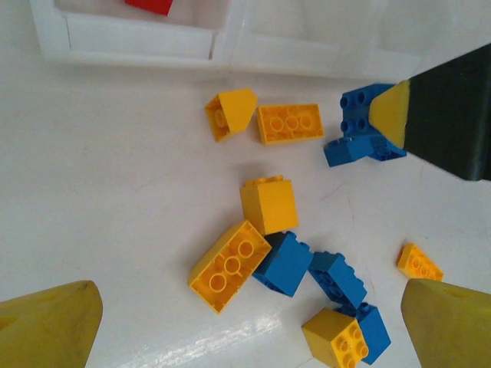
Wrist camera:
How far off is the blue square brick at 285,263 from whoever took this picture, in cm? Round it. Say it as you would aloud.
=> twenty-three centimetres
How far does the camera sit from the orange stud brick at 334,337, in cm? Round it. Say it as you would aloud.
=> twenty-four centimetres
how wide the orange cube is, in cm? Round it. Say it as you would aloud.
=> four centimetres
